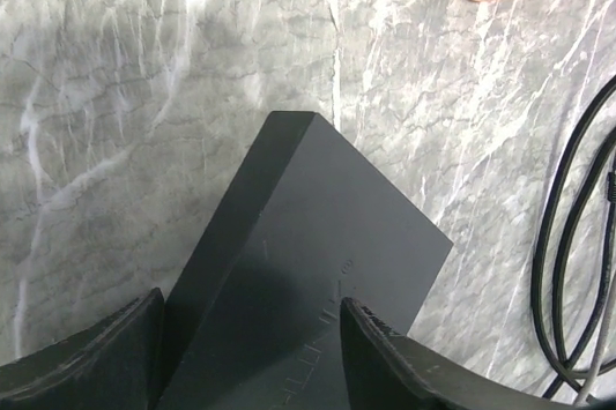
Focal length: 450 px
Q1. Is the box near (295, 296) on the gripper's right or left side?
A1. Right.

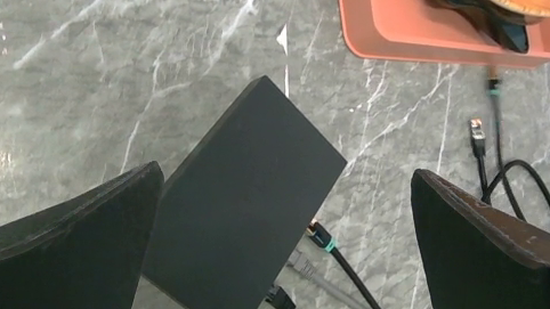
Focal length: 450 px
Q2. Is the loose connector near (478, 132) on the gripper's right or left side?
A2. Right.

